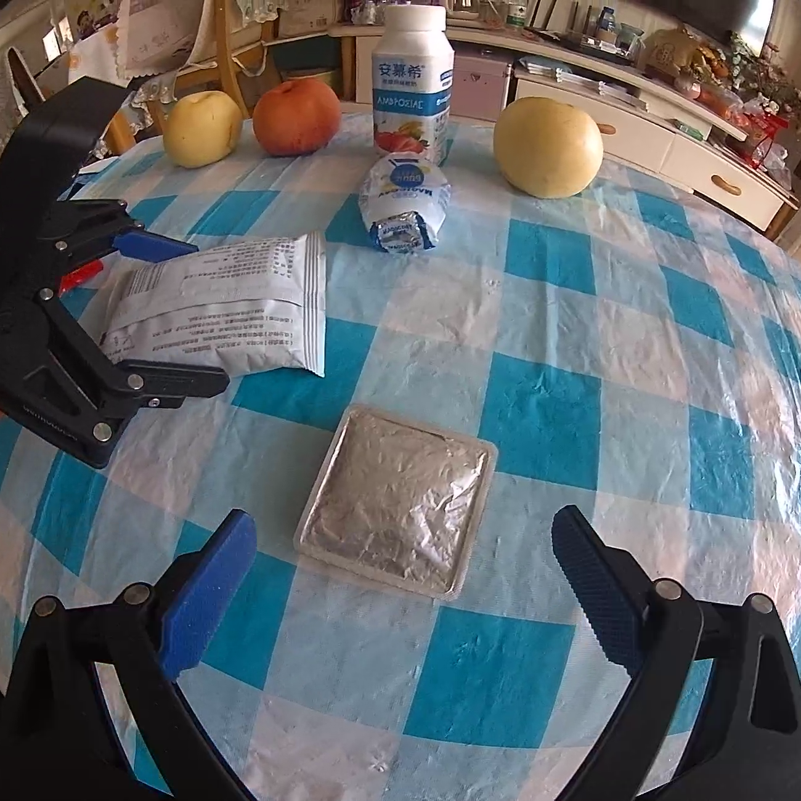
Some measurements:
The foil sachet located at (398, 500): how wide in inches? 2.5
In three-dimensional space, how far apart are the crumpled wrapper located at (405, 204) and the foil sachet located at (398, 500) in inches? 6.2
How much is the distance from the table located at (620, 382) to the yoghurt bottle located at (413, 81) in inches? 8.7
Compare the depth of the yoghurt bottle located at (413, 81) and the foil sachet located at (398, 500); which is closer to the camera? foil sachet
